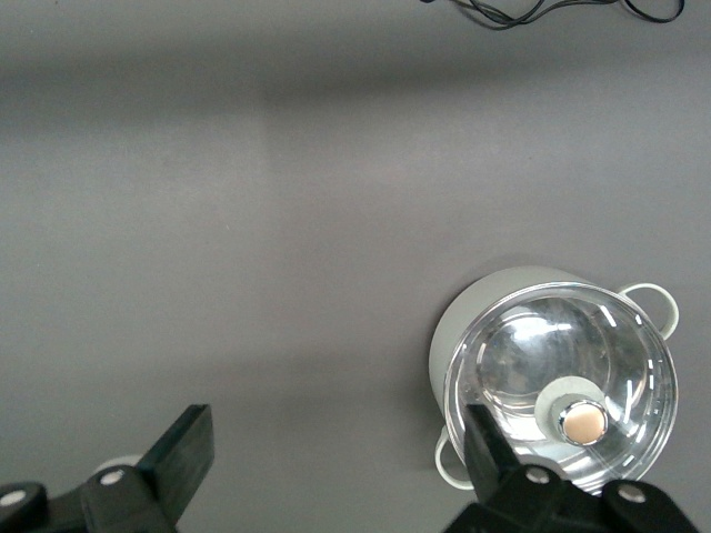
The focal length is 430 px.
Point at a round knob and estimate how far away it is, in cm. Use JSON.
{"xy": [583, 419], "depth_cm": 38.7}
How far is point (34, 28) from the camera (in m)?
0.561
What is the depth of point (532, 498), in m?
0.097
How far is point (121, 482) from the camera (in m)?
0.105
